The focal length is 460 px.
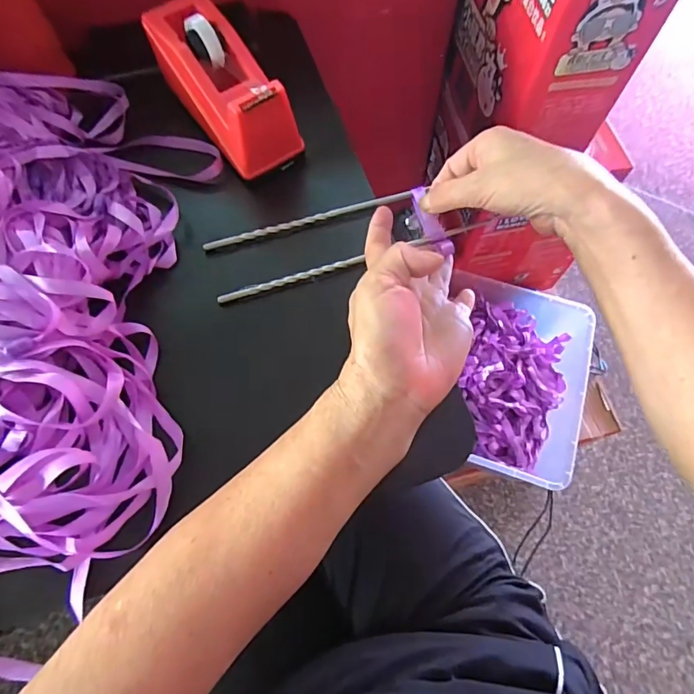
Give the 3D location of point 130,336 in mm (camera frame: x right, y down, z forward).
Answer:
(-153, -7, 327)

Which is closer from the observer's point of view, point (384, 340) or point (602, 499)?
point (384, 340)

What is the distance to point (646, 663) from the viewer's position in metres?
0.901

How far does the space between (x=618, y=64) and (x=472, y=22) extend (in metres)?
0.198

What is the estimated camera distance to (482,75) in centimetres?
54.4

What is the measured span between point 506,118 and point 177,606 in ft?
1.758

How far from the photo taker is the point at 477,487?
1.036 m

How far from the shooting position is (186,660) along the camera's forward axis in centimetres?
22.3

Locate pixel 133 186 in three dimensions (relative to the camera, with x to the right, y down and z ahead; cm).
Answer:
(-18.0, -13.6, 38.9)

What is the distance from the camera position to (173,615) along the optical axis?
220mm

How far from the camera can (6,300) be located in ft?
0.991

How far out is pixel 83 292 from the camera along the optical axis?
12.32 inches

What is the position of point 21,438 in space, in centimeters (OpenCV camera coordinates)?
(-20.9, 5.9, 29.8)

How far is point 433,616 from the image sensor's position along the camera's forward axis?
16.46 inches

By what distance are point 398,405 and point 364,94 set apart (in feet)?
1.543

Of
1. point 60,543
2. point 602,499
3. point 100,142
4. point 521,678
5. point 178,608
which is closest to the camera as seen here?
point 178,608

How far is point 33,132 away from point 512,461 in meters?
0.698

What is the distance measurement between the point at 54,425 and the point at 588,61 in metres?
0.534

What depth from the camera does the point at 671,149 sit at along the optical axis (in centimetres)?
147.6

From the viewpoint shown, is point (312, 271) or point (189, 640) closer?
point (189, 640)

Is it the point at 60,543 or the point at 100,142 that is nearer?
the point at 60,543

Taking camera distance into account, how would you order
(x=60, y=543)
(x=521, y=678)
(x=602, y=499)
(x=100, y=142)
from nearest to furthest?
(x=60, y=543), (x=521, y=678), (x=100, y=142), (x=602, y=499)

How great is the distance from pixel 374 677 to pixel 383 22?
664 millimetres
